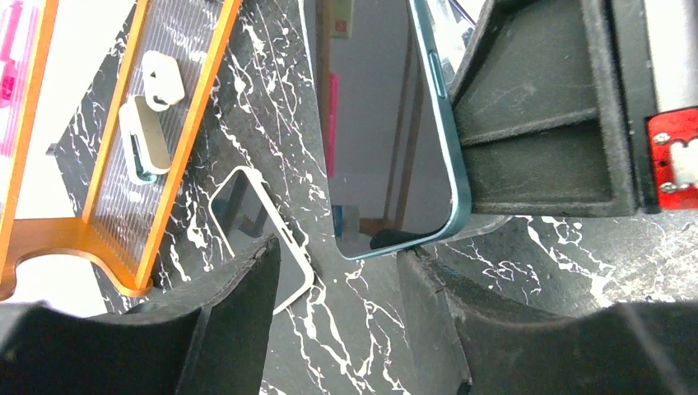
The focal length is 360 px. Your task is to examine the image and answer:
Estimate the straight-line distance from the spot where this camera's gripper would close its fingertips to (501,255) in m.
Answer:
0.161

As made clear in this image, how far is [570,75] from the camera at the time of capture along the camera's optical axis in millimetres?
89

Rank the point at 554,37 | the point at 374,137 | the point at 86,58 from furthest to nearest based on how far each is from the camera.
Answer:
1. the point at 86,58
2. the point at 374,137
3. the point at 554,37

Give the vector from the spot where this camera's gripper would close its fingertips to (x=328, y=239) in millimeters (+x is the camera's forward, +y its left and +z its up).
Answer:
(186, 11, -19)

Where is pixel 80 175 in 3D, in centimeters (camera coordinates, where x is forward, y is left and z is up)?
(59.5, 44.4, 4.3)

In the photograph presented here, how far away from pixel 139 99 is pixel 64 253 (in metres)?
0.234

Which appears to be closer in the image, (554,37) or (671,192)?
(671,192)

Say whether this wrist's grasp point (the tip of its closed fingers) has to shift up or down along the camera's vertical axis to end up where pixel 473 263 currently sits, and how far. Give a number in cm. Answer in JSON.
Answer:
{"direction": "down", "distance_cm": 3.0}

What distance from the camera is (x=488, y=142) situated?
11.0 cm

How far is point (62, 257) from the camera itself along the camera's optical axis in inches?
22.99

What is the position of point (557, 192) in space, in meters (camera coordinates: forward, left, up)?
(0.096, -0.059, 0.002)

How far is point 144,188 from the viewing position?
0.466m

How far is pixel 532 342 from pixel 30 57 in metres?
0.425

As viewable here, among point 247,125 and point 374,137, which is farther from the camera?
point 247,125

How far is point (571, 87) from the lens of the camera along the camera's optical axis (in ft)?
0.293

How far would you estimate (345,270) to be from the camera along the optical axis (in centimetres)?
32.6

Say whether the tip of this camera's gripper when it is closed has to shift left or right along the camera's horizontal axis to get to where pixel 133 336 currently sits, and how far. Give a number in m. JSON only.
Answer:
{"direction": "left", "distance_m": 0.025}

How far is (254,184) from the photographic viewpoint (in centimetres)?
36.8

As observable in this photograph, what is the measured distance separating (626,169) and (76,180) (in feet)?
2.423

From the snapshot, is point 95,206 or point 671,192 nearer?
point 671,192

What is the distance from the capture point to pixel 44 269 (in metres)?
0.555

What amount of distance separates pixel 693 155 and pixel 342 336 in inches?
11.88

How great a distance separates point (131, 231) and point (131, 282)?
0.070 m

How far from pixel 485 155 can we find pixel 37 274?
27.08 inches

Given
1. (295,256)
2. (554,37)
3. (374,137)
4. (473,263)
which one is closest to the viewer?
(554,37)

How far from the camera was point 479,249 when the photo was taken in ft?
0.872

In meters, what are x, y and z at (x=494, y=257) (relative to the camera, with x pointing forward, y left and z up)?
(0.260, -0.111, -0.042)
